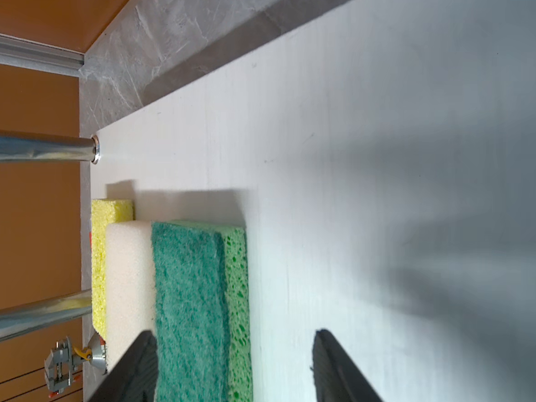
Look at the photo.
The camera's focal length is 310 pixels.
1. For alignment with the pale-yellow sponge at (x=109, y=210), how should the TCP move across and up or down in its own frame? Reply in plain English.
The sideways and vertical offset from the gripper's axis to the pale-yellow sponge at (x=109, y=210) is 4.5 in left and 2.4 in down.
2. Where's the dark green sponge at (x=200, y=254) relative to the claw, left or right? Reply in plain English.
Relative to the gripper, the dark green sponge at (x=200, y=254) is on the left.
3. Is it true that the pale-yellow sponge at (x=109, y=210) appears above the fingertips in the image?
Yes.
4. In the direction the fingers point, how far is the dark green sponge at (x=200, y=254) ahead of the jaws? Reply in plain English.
The along-axis distance from the fingertips to the dark green sponge at (x=200, y=254) works out to 2.5 in.
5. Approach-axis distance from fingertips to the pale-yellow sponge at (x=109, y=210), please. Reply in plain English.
The pale-yellow sponge at (x=109, y=210) lies ahead of the gripper tips, along the gripper axis, by 6.6 in.
